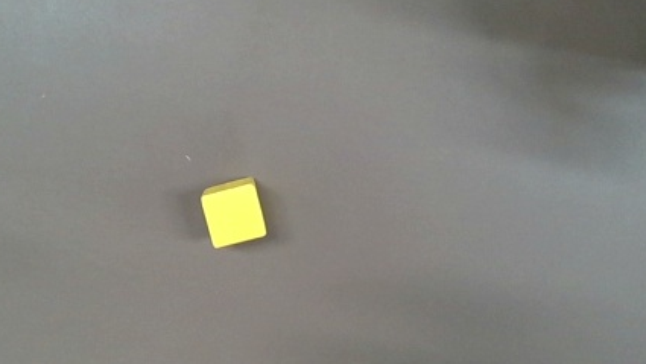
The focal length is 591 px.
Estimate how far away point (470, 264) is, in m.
0.579
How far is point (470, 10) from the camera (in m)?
0.542
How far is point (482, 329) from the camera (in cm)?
58.9
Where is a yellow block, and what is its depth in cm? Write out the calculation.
Location: (232, 216)
Opposite edges: (226, 183), (241, 244)
Size in the image = √((241 − 226)² + (244 − 183)²) = 63 px
Actual size ≈ 5.6 cm
Distance from the camera = focal length × actual size ÷ size in the image = 591 × 5.6 ÷ 63 = 52.5 cm
